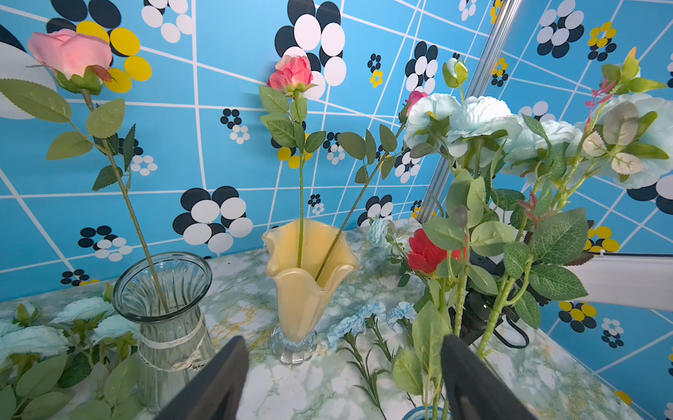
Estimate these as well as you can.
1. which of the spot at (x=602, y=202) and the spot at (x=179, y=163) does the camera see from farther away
Probably the spot at (x=602, y=202).
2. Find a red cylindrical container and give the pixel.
I'd need a view that shows the red cylindrical container, and this one doesn't.
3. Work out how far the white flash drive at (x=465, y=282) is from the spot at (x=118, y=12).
The camera can't see the white flash drive from here.
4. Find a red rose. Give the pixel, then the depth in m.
(x=423, y=252), 0.318 m
